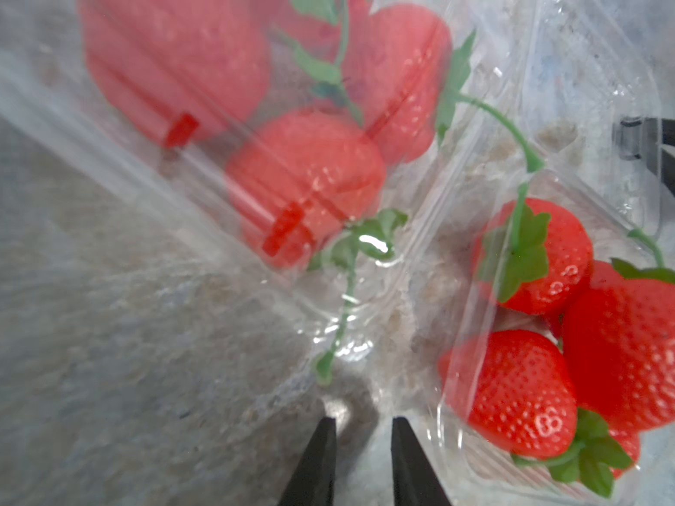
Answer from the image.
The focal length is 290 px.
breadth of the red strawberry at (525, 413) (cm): 3.9
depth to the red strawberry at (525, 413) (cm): 9.1
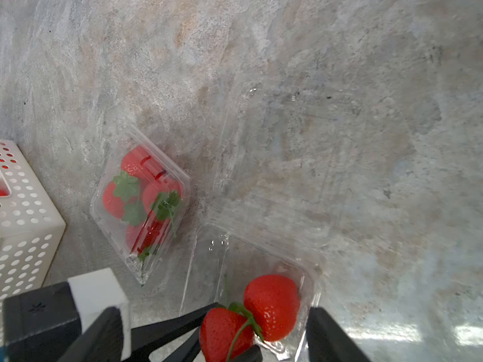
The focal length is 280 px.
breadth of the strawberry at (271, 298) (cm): 3.5
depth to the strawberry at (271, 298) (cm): 19.1
